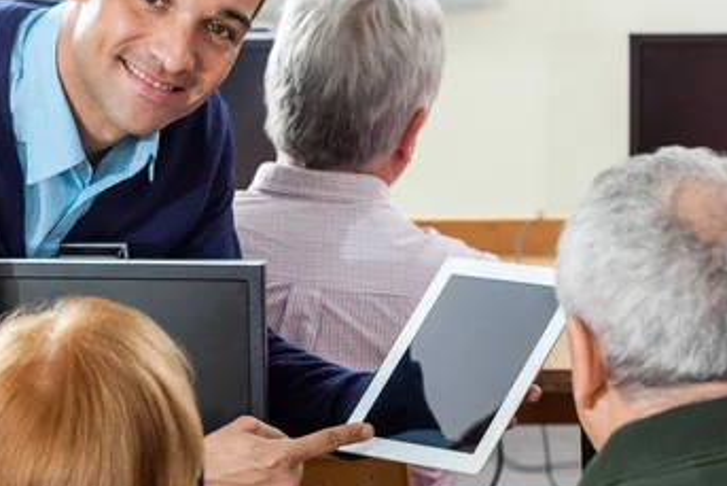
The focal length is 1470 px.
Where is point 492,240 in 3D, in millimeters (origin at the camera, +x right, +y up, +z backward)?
(327, 5, -3716)

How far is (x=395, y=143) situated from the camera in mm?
2144

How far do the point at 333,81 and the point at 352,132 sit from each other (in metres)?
0.08

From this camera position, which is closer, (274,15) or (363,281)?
(363,281)

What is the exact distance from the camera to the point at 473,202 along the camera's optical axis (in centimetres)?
402

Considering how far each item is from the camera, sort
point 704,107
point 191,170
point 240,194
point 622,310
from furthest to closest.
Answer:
1. point 704,107
2. point 240,194
3. point 191,170
4. point 622,310

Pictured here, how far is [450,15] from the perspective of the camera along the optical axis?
3.93 metres

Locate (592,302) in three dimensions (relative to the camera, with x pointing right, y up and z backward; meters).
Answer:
(0.18, -0.05, -1.15)

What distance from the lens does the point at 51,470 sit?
42.0 inches

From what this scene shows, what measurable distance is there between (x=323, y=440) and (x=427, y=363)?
7.1 inches

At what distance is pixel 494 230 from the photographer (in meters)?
3.71

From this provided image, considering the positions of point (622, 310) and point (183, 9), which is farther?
point (183, 9)

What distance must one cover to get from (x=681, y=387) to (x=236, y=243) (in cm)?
85

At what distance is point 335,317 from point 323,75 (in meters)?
0.35

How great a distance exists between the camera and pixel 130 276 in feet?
5.00

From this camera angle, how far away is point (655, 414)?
3.55ft

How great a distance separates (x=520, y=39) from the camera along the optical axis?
3.94m

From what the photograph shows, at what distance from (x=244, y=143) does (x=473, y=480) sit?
1.28m

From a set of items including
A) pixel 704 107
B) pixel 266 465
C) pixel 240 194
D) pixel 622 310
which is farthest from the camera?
pixel 704 107

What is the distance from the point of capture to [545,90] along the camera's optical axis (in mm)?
3953

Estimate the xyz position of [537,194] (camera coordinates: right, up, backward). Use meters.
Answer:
(0.47, 0.13, -3.99)

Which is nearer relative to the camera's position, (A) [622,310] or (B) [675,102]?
(A) [622,310]

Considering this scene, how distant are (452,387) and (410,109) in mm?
633
